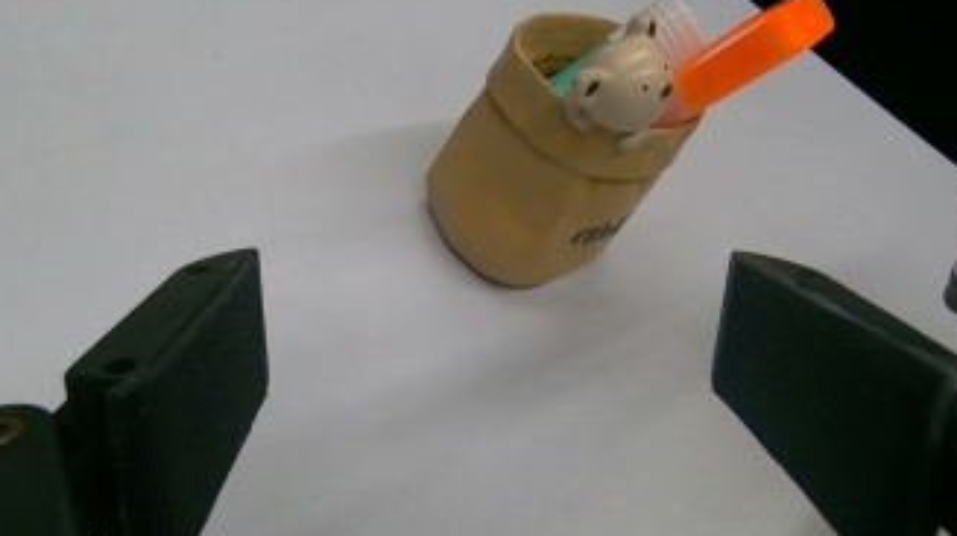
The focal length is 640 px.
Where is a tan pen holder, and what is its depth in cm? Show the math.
Position in the image: (539, 188)
Edge pixels: (478, 95), (631, 213)
Size in the image = √((631 − 478)² + (213 − 95)²) = 193 px
True size ≈ 6.9 cm
Depth = focal length × true size ÷ size in the image = 640 × 6.9 ÷ 193 = 22.9 cm
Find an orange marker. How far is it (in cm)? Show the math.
Position in the image: (794, 24)
Edge pixels: (724, 36), (750, 79)
Size in the image = √((750 − 724)² + (79 − 36)²) = 50 px
True size ≈ 1.5 cm
Depth = focal length × true size ÷ size in the image = 640 × 1.5 ÷ 50 = 19.2 cm
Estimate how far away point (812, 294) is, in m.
0.09
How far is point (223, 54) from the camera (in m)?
0.28
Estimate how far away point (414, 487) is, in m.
0.19
